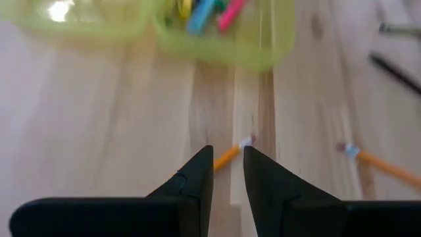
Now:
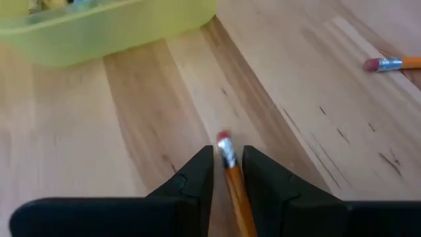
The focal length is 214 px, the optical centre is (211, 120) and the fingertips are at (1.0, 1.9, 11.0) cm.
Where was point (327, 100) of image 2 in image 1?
[304, 152]
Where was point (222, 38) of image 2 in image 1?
[268, 84]
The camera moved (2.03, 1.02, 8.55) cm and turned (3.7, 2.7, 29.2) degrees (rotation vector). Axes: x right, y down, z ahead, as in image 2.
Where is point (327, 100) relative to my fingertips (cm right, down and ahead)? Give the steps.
In image 1: (304, 152)
Lens distortion: small
Without the rotation = (304, 152) rotated by (-3.7, -2.7, -29.2) degrees = (300, 118)
Shift in x = 300 - 327 = -27 px
Pixels from centre = 300 - 211 = 89 px
Depth = (focal length * move right - pixels from centre * move ahead) / shift = (214 * 2.03 - 89 * 8.55) / (-27) = (434.42 - 760.95) / (-27) = -326.53 / (-27) = 12.1 cm
Right of the camera = (x - centre x) * depth / focal length = (327 - 211) * 12.1 / 214 = 6.6 cm
Down from the camera = (y - centre y) * depth / focal length = (100 - 120) * 12.1 / 214 = -1.1 cm
From the fingertips = (right, down, depth) - fingertips = (6.6, -1.1, 12.1) - (1.0, 1.9, 11.0) = (5.6, -3.0, 1.1) cm
Between the fingers? no
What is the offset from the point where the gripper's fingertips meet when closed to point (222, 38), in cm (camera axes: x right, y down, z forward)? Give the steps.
In image 1: (268, 84)
Lens distortion: small
Without the rotation = (268, 84) rotated by (-3.7, -2.7, -29.2) degrees = (236, 78)
Shift in y = 78 - 38 = 40 px
Pixels from centre = 78 - 120 = -42 px
Depth = (focal length * move down - pixels from centre * move ahead) / shift = (214 * 1.02 - (-42) * 8.55) / 40 = (218.28 - (-359.1)) / 40 = 577.38 / 40 = 14.4 cm
Right of the camera = (x - centre x) * depth / focal length = (222 - 211) * 14.4 / 214 = 0.7 cm
Down from the camera = (y - centre y) * depth / focal length = (38 - 120) * 14.4 / 214 = -5.5 cm
From the fingertips = (right, down, depth) - fingertips = (0.7, -5.5, 14.4) - (1.0, 1.9, 11.0) = (-0.3, -7.4, 3.4) cm
Between the fingers? no
